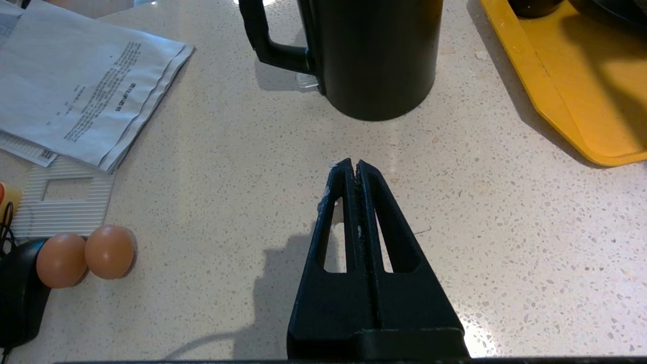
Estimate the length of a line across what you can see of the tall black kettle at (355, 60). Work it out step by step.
Actual size: about 17.9 cm
Edge pixels: (260, 60), (436, 60)
Size in pixels = 436 - 260 = 176 px
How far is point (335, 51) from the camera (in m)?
0.292
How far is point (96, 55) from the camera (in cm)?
48.7
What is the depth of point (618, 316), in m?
0.265
